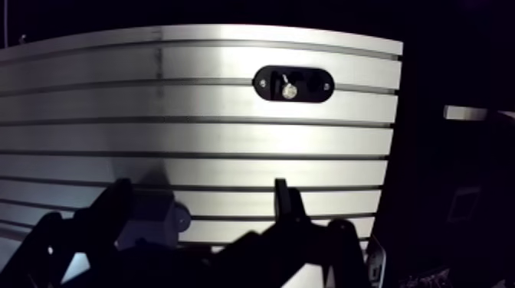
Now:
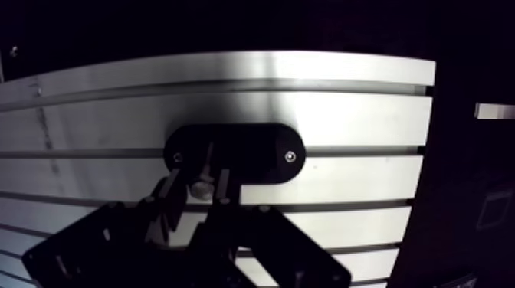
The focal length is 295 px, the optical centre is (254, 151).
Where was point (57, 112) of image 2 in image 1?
[173, 52]
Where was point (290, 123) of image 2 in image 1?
[326, 69]
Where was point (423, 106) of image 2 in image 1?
[396, 66]
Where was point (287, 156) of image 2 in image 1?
[324, 86]
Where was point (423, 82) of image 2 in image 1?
[396, 53]
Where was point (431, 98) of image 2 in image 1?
[400, 62]
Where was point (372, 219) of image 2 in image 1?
[370, 134]
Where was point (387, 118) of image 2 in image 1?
[377, 71]
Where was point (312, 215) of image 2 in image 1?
[335, 128]
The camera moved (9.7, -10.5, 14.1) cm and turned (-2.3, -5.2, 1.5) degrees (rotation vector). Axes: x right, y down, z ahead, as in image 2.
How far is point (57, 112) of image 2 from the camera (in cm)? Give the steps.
Match in image 1: (173, 52)
Lens distortion: too large to triangulate
Depth by eye ≈ 21.1 cm
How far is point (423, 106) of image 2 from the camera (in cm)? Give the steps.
Match in image 1: (396, 66)
Lens distortion: too large to triangulate
Depth by eye ≈ 20.2 cm
